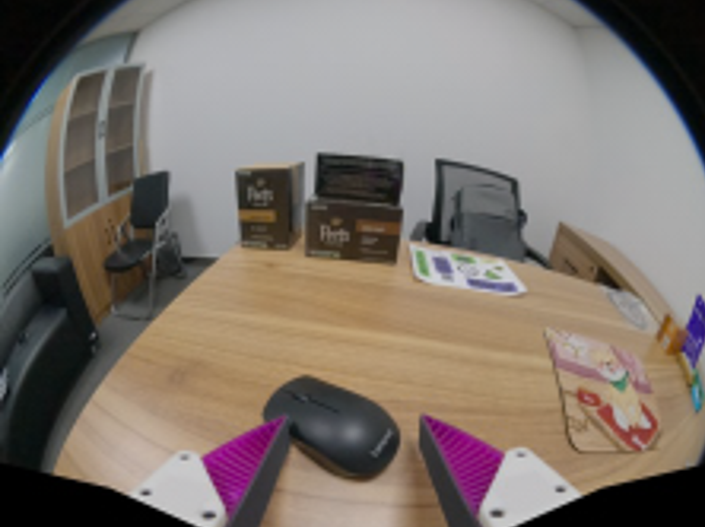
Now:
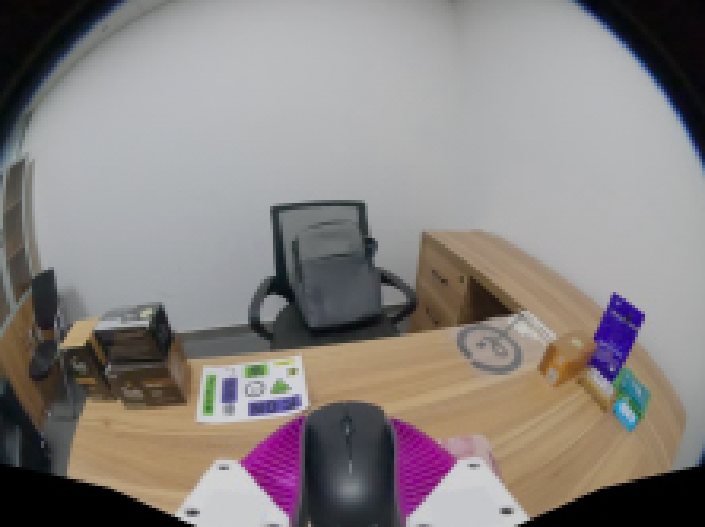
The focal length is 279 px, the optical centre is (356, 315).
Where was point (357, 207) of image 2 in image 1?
[510, 183]
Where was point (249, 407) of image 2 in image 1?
[467, 281]
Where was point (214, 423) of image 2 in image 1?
[435, 283]
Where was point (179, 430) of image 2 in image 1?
[390, 281]
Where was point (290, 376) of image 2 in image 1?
[497, 270]
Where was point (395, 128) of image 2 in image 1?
[540, 126]
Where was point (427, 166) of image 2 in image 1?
[563, 168]
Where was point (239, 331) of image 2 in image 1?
hidden
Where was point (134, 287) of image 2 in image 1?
hidden
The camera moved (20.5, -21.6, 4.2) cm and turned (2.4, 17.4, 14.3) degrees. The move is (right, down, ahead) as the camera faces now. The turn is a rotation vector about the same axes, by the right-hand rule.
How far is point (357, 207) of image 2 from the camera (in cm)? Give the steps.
In image 1: (510, 183)
Lens distortion: too large to triangulate
Estimated depth ≈ 116.9 cm
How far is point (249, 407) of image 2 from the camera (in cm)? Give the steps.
In image 1: (467, 281)
Lens distortion: too large to triangulate
Estimated depth ≈ 41.6 cm
